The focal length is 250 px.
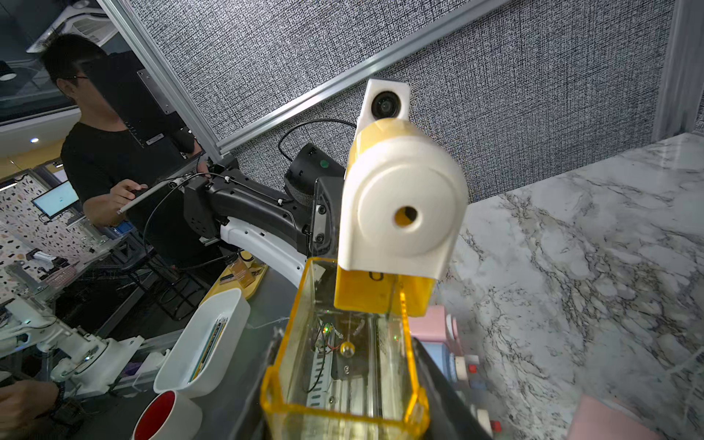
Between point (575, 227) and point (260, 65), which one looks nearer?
point (575, 227)

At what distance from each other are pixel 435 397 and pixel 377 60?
613 mm

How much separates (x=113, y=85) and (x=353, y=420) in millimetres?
897

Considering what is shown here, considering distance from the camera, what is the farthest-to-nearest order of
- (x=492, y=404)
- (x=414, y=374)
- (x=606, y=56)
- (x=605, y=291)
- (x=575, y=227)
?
1. (x=606, y=56)
2. (x=575, y=227)
3. (x=605, y=291)
4. (x=492, y=404)
5. (x=414, y=374)

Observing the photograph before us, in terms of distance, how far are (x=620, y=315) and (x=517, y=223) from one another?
223 mm

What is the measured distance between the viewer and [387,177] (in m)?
0.081

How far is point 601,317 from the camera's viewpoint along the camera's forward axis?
0.351 m

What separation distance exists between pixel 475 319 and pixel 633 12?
0.655 metres

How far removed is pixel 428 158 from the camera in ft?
0.260

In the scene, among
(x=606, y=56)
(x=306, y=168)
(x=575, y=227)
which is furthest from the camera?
(x=606, y=56)

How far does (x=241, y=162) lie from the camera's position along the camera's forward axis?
708 millimetres

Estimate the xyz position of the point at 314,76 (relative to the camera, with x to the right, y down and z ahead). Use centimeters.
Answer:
(-6.8, -30.5, 58.5)

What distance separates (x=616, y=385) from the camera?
11.70 inches

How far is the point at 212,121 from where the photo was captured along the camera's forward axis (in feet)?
2.147

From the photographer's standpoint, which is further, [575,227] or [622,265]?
[575,227]

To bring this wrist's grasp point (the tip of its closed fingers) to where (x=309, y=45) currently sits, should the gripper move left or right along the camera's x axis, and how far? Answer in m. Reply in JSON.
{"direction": "left", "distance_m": 0.077}

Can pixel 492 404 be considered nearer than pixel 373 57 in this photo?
Yes

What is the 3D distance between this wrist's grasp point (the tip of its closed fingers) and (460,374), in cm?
30.0

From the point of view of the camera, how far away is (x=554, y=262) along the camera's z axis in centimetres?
43.7

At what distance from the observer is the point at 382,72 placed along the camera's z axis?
22.75 inches

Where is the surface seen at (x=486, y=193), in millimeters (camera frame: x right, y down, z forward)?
(407, -54, 697)

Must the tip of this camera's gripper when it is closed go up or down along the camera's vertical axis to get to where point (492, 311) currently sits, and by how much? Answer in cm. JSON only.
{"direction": "down", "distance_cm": 10.6}

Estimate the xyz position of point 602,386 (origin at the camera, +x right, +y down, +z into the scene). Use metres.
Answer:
(0.318, 0.197, 0.301)

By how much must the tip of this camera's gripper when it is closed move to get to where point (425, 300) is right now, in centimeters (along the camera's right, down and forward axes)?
(3.6, -1.4, 1.5)

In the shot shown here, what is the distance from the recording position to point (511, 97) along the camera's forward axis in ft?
1.906

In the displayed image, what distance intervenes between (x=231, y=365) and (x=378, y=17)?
2.651 ft

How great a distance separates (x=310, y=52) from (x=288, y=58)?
0.055 m
